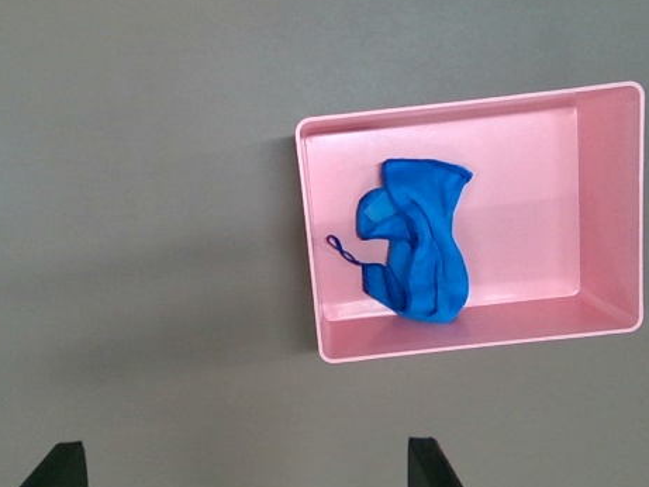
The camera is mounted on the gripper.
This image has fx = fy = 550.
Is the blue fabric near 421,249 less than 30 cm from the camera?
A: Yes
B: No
B: No
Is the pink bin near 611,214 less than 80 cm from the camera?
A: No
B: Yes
B: Yes
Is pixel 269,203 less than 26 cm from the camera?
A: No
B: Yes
A: No
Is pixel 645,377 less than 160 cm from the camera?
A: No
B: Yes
B: Yes
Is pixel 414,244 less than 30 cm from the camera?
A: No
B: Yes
A: No
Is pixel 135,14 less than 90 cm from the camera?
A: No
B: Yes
B: Yes
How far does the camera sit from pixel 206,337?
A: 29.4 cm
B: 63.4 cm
B: 63.4 cm
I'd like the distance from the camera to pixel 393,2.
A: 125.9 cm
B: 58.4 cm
B: 58.4 cm
